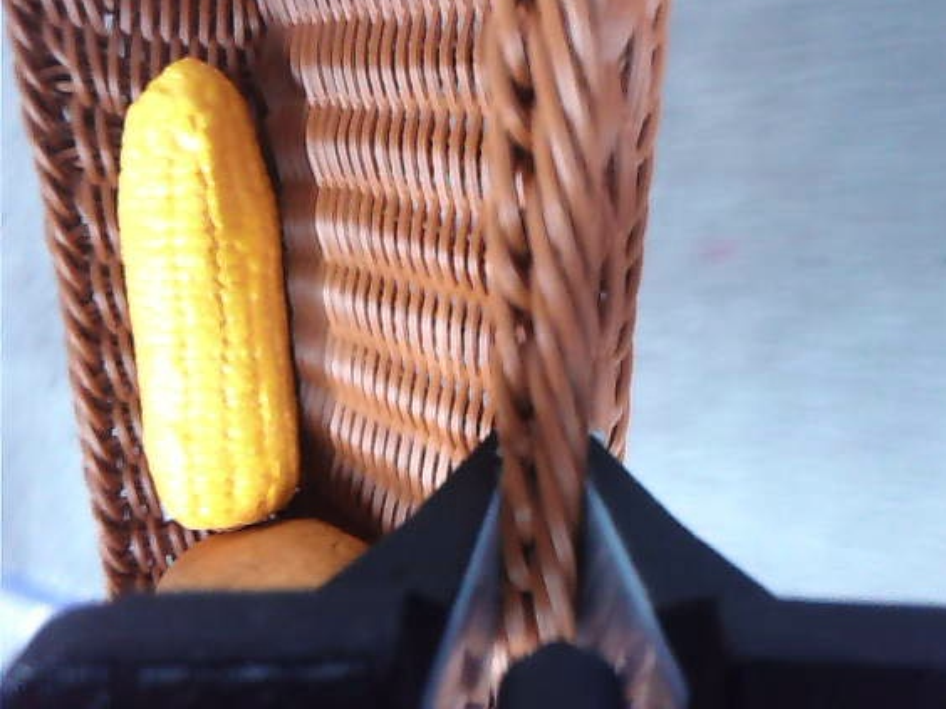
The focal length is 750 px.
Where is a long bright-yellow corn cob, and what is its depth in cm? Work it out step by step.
Position in the image: (207, 290)
Edge pixels: (179, 61), (233, 529)
Size in the image = sqrt((233 - 179)**2 + (529 - 61)**2) = 471 px
Real size ~ 13.4 cm
Depth = focal length * real size / size in the image = 750 * 13.4 / 471 = 21.3 cm
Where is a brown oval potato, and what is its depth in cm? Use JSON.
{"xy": [265, 555], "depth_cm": 21.5}
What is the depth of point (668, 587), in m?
0.081
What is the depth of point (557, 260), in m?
0.104
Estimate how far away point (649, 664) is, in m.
0.066
